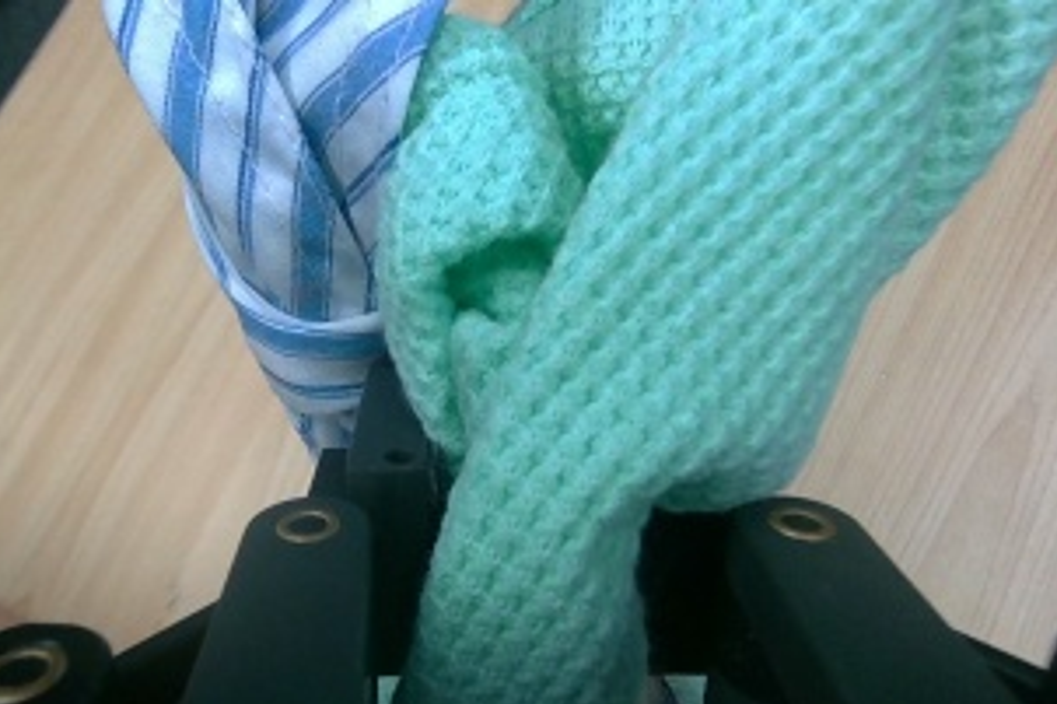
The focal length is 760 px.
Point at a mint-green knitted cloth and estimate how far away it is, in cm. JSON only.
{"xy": [684, 166], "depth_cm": 6.7}
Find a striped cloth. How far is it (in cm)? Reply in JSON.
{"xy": [271, 78], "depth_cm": 8.4}
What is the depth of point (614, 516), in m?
0.07
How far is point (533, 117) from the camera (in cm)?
8.2
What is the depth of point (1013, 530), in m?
0.22
